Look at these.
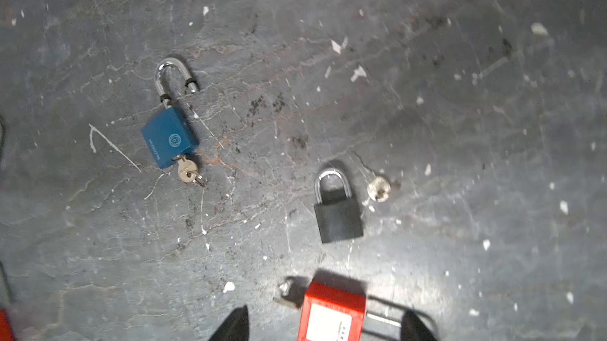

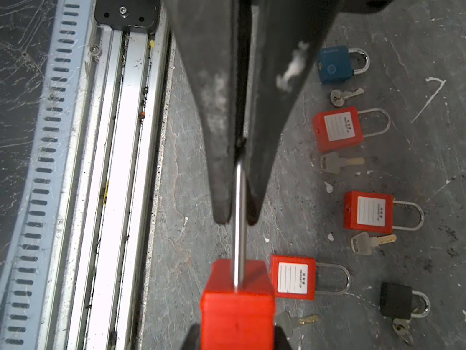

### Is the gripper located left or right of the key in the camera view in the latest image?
left

